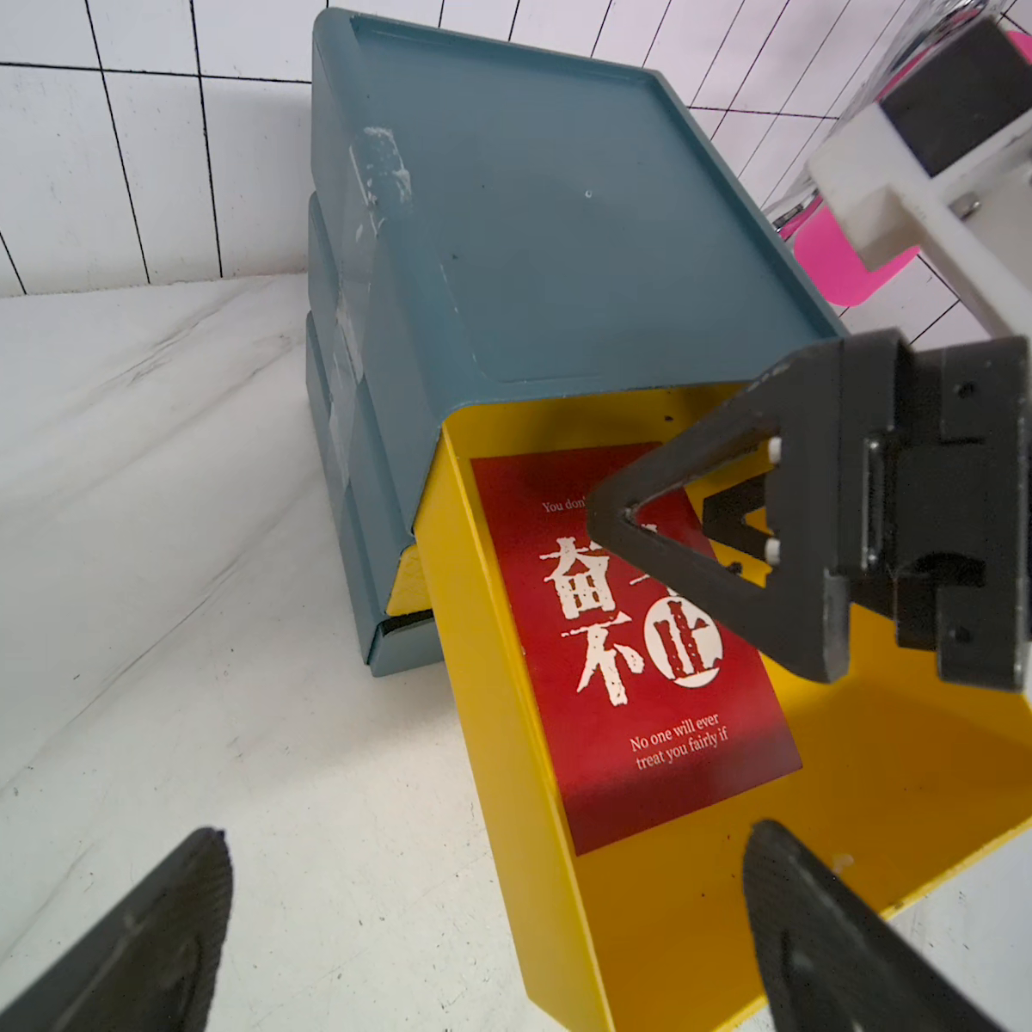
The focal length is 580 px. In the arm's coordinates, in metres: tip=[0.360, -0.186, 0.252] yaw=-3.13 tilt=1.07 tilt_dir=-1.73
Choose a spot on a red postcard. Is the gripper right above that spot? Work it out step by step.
Red postcard: pixel (647, 715)
Where the gripper would land: (330, 893)
Error right in the picture ~ 0.094 m
Error up in the picture ~ 0.048 m
Picture right, in the arm's axes = (cos(yaw), sin(yaw)) = (cos(-3.13), sin(-3.13)) = (-1.000, -0.012)
Picture up, in the arm's axes = (-sin(yaw), cos(yaw)) = (0.012, -1.000)
Move = error right * picture right + error up * picture up = 0.094 * (-1.000, -0.012) + 0.048 * (0.012, -1.000) = (-0.093, -0.049) m
Goal = tip + move = (0.360, -0.186) + (-0.093, -0.049) = (0.267, -0.235) m
Length of the move = sqrt((-0.093)**2 + (-0.049)**2) = 0.105 m
Lined up (within 0.02 m)? 0.105 >= 0.02, so no
